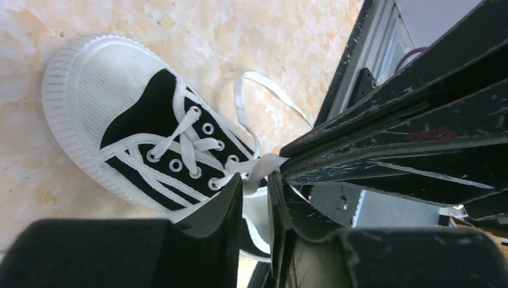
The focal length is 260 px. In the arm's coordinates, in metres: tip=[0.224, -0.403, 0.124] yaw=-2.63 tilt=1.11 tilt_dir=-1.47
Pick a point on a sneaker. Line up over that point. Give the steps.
Sneaker: pixel (140, 132)
Where the gripper would land: (258, 177)
Error right in the image: about -0.049 m
Error up in the image: about 0.029 m
Image right, in the arm's axes = (cos(yaw), sin(yaw)) = (cos(-2.63), sin(-2.63)) = (-0.872, -0.490)
Image up, in the arm's axes = (-sin(yaw), cos(yaw)) = (0.490, -0.872)
Move = error right * image right + error up * image up = -0.049 * (-0.872, -0.490) + 0.029 * (0.490, -0.872) = (0.057, -0.001) m
Target = tip + move = (0.224, -0.403) + (0.057, -0.001) = (0.281, -0.404) m
Distance to move = sqrt(0.057^2 + (-0.001)^2) = 0.057 m
Lined up to begin with (within 0.02 m)? 0.057 >= 0.02, so no
